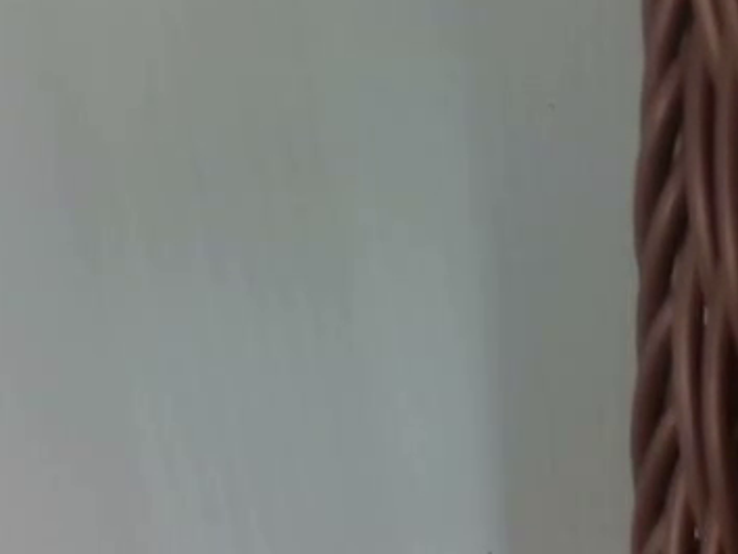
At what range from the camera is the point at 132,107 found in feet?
0.671

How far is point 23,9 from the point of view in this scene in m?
0.197

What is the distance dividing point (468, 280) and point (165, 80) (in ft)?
0.216

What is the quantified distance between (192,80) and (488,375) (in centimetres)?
7.7

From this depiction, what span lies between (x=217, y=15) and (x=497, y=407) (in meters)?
0.088

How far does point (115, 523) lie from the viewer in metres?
0.211

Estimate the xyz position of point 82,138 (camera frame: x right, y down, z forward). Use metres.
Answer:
(-0.045, -0.022, 0.202)

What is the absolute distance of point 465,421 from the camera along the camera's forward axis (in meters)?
0.237

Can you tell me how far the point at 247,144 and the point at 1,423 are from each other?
60mm

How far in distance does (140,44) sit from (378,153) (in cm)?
4.5

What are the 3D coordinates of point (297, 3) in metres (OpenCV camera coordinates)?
(-0.012, -0.045, 0.214)

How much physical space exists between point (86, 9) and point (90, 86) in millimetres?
12

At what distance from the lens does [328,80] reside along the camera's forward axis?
218mm

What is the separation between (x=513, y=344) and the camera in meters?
0.239

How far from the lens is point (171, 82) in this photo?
0.678 feet

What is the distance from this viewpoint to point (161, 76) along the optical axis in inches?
8.11

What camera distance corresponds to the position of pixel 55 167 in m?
0.201

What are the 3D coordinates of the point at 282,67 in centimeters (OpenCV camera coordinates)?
(-1.4, -3.5, 21.4)
